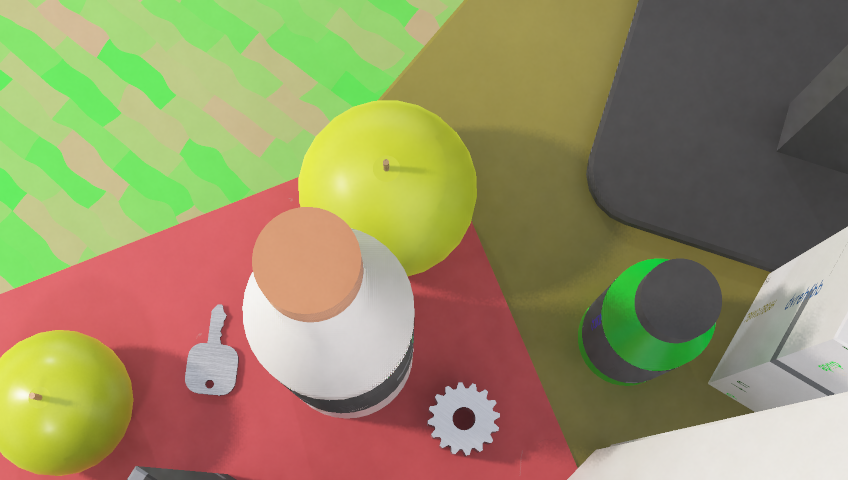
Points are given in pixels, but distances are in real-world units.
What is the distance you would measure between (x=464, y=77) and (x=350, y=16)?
695 millimetres

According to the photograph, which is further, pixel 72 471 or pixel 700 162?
pixel 700 162

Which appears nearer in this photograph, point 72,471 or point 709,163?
point 72,471

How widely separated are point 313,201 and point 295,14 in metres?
0.780

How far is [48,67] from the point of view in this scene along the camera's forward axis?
1.246 meters

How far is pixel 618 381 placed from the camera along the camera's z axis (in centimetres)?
54.8

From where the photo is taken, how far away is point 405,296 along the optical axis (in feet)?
1.376

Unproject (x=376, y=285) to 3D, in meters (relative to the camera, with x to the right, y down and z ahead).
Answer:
(-0.015, 0.015, 0.394)

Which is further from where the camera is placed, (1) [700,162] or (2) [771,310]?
(1) [700,162]

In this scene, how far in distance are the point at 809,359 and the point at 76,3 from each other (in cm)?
100.7

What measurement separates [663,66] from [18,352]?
320 millimetres

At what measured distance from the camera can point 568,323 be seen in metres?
0.567

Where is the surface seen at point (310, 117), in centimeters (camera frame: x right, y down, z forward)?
(-11.5, -12.4, 123.9)

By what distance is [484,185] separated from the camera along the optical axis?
0.579m

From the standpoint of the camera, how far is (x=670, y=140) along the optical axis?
575 mm

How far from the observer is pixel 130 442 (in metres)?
0.552

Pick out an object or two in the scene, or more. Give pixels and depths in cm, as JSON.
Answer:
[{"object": "key", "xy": [212, 361], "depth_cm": 55.7}]

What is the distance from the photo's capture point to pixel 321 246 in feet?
1.102
